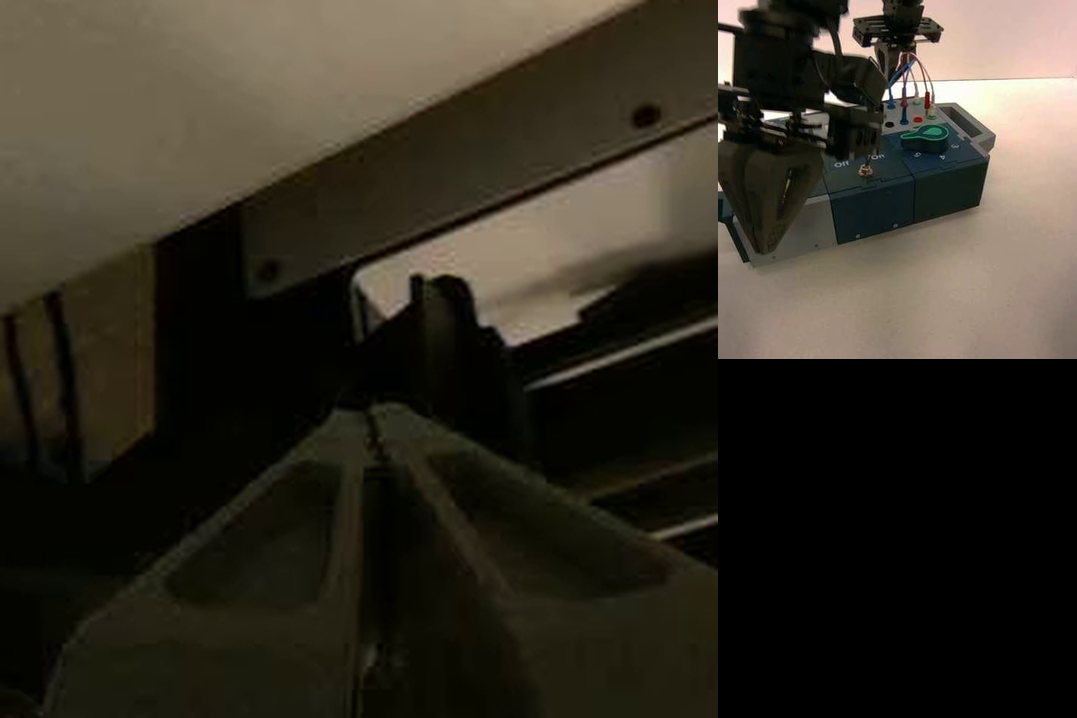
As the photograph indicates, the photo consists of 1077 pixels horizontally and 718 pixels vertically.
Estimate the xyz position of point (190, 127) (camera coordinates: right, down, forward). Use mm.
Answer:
(-39, -53, 280)

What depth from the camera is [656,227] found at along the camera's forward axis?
441 mm

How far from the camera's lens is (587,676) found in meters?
0.081

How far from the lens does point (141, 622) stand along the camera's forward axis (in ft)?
0.283

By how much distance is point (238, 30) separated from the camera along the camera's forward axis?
0.259 metres

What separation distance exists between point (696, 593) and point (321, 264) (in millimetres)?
354

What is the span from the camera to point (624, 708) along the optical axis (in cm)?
7.7

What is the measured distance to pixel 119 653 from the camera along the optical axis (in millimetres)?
82

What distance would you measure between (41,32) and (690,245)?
0.894 ft

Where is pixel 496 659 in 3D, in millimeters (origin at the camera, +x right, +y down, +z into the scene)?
(10, 21, 91)

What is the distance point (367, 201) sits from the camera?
43.4cm

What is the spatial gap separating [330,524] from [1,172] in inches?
8.11

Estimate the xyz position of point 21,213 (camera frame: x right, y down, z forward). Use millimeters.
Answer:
(-83, -36, 299)

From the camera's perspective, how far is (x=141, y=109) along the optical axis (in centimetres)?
27.4

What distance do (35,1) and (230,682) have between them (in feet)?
0.658

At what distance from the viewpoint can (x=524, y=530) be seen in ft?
0.342
